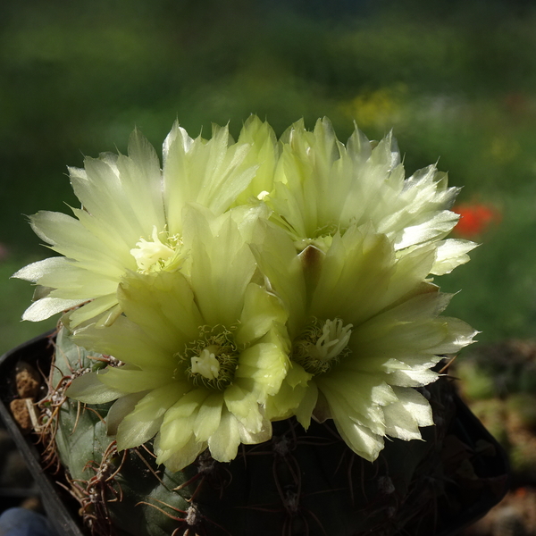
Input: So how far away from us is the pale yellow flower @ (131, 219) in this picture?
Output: Around 20.0 centimetres.
